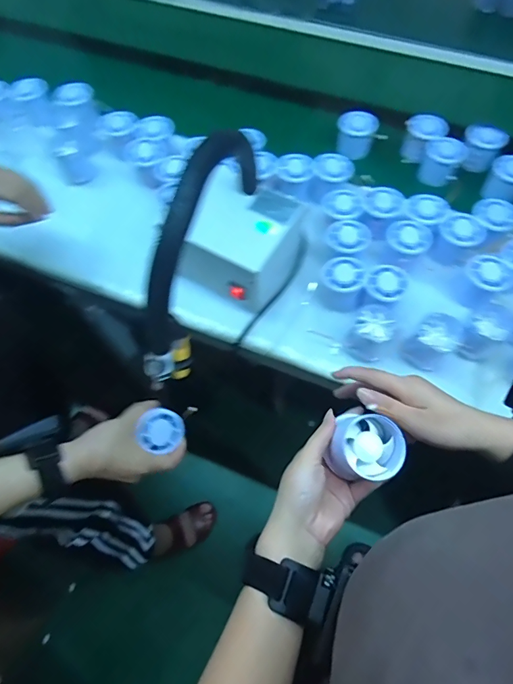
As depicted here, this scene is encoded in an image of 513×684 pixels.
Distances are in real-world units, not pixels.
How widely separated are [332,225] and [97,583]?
110.9 centimetres

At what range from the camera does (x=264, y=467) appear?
1151 mm

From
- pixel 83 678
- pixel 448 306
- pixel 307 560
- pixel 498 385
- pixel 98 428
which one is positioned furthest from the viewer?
pixel 83 678

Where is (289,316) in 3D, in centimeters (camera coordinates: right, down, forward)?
(4.8, -3.7, 60.7)

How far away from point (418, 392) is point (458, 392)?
8.45 inches

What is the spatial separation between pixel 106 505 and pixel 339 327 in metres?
0.60

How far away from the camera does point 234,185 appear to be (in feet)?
1.81

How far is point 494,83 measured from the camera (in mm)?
845

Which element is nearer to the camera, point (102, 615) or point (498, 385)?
point (498, 385)

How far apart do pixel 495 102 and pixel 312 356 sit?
74.2 centimetres

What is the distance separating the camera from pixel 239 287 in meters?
0.56

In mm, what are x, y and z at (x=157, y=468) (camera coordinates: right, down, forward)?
(-118, 151, 492)

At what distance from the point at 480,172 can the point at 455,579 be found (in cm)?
70.3

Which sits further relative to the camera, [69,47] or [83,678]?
[83,678]

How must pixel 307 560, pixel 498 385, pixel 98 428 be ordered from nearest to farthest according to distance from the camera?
1. pixel 307 560
2. pixel 98 428
3. pixel 498 385

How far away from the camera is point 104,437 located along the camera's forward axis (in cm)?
46.7

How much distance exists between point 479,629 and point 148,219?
74.3 centimetres

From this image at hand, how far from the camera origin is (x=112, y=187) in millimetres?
727

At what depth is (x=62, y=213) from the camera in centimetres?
70.9

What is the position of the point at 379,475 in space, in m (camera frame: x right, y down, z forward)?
(0.100, 0.108, 0.334)

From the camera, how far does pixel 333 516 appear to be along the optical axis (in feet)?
1.11

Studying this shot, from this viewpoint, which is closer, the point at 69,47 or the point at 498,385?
the point at 498,385

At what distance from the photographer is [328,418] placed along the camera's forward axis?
367 millimetres
